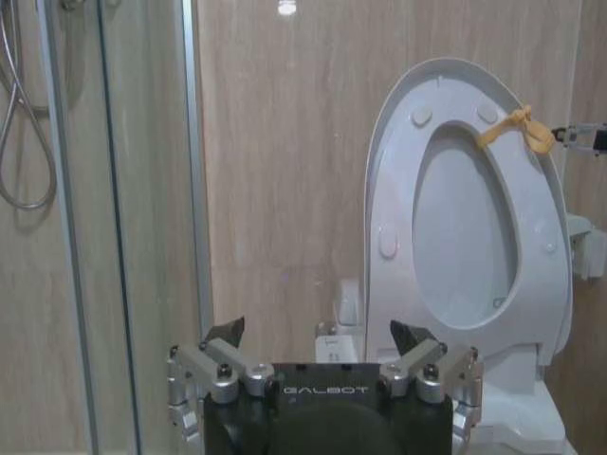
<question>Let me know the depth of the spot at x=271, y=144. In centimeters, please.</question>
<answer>I'd say 88.7 cm.</answer>
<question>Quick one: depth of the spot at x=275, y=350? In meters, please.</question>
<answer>It's about 0.951 m away.</answer>
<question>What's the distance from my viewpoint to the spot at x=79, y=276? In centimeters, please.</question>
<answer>It's 51.1 cm away.</answer>
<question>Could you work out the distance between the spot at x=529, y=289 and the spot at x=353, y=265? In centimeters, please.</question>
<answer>Best guess: 45.5 cm.</answer>
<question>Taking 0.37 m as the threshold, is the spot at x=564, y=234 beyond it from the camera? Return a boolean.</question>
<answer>true</answer>
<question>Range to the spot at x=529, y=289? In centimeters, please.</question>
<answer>The camera is 56.7 cm from the spot at x=529, y=289.</answer>
